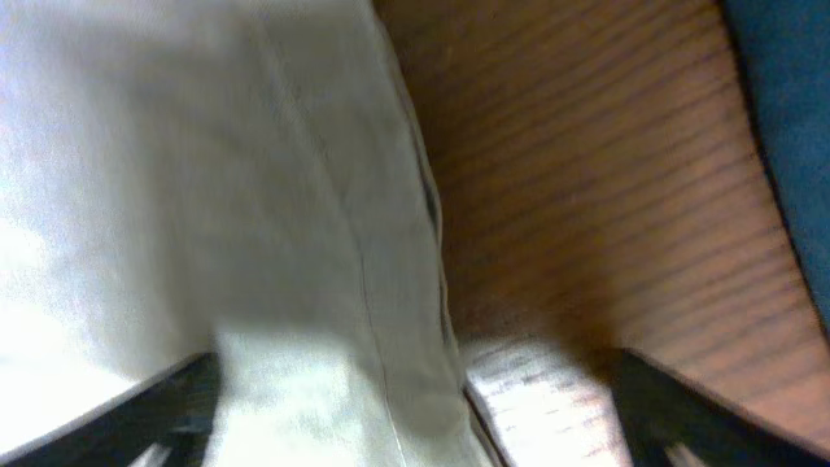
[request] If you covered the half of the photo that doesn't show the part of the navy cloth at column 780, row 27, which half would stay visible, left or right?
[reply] Right.
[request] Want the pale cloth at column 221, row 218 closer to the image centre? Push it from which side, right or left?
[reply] Left.
